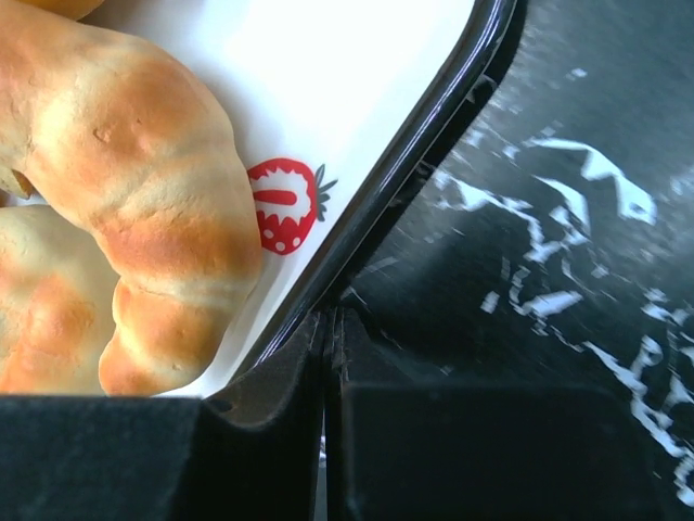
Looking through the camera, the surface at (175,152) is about 12.1 centimeters away.
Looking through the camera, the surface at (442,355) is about 14.2 centimeters away.
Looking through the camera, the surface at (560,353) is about 12.9 centimeters away.
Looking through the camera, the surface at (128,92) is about 11.7 centimeters away.
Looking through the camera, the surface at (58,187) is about 12.3 centimeters away.
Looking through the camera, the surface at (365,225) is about 14.2 centimeters away.
